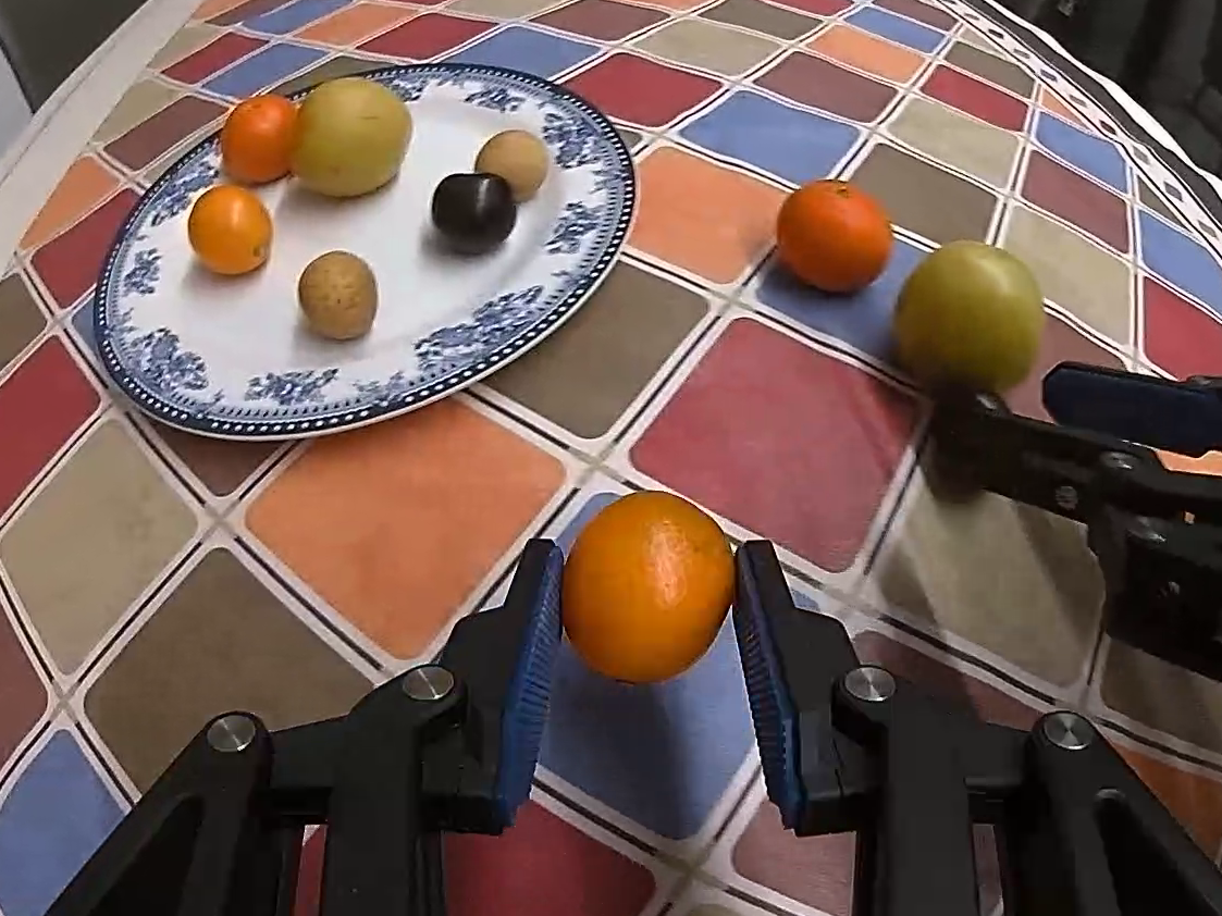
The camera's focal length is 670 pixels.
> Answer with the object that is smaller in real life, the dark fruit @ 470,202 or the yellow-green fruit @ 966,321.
the dark fruit
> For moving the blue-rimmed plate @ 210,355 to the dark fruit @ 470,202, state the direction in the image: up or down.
up
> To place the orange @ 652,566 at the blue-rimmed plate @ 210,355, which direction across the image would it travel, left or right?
left
